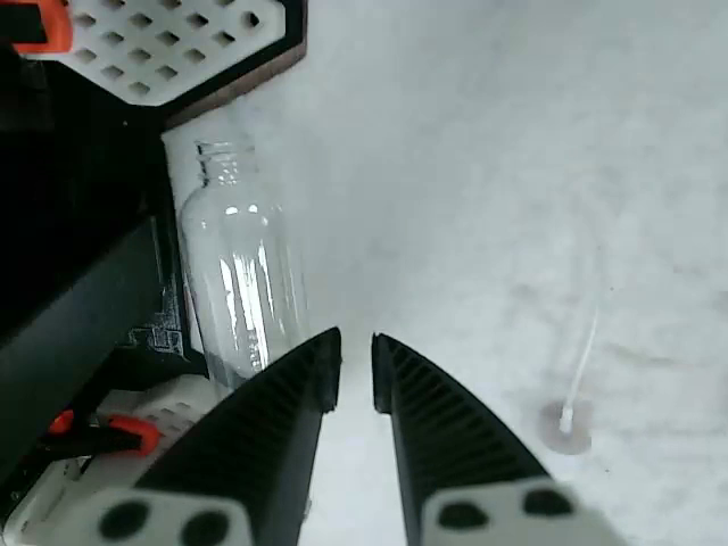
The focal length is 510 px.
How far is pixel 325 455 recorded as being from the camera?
0.269m

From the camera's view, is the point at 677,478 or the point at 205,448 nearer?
the point at 205,448

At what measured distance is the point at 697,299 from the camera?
21.4 centimetres

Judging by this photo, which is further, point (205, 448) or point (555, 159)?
point (555, 159)

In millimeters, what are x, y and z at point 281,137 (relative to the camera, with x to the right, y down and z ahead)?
(-35, -52, 195)

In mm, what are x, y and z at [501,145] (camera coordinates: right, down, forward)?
(47, -47, 189)

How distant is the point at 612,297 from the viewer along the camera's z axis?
0.706 ft

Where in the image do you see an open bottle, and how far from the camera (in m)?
(239, 284), 0.226 m

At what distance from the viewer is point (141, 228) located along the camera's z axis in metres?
0.206

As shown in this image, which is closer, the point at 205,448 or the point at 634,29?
the point at 205,448

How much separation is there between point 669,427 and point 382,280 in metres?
0.156

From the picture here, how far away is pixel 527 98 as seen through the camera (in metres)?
0.180

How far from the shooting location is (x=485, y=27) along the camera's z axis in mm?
172

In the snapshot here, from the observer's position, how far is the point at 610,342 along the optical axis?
226mm

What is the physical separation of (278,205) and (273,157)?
1.9 centimetres

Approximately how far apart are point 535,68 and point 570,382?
0.460 feet

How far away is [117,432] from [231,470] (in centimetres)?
18.4

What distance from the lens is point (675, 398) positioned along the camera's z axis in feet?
0.777
